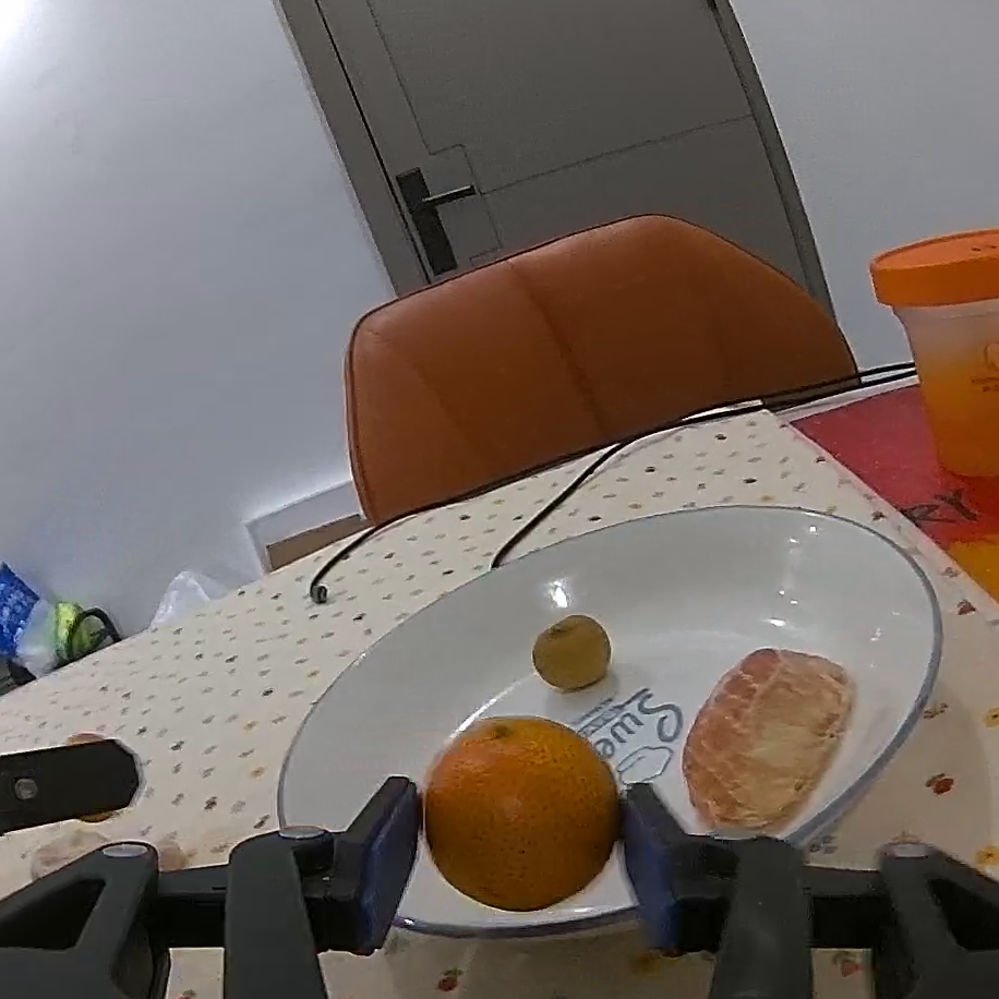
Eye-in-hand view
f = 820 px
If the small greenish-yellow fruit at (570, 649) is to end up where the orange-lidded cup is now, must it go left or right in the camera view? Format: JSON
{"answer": "right"}
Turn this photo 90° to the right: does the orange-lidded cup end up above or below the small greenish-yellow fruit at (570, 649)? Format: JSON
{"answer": "below"}
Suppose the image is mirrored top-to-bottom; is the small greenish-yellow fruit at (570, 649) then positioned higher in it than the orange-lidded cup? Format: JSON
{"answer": "yes"}
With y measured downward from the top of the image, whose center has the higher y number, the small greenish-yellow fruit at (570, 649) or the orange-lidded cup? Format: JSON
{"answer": "the small greenish-yellow fruit"}
